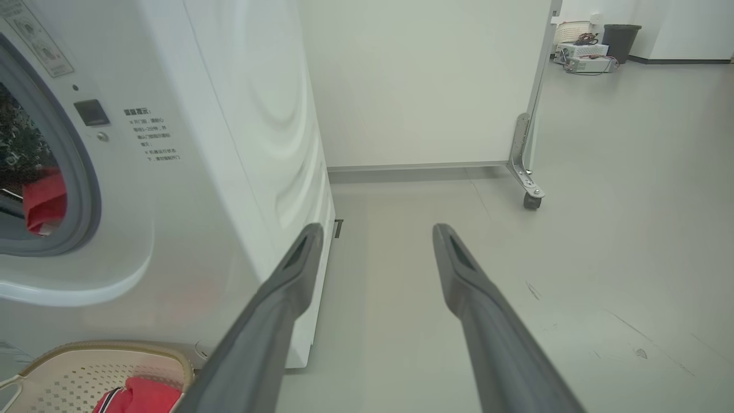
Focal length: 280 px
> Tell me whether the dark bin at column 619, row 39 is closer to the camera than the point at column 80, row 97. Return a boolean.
False
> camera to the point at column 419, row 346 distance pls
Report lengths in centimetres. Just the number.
56
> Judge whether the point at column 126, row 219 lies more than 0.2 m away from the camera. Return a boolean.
True
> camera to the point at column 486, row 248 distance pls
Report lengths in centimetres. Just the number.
76
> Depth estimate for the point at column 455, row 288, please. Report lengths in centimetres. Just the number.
9
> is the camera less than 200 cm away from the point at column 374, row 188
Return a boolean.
True
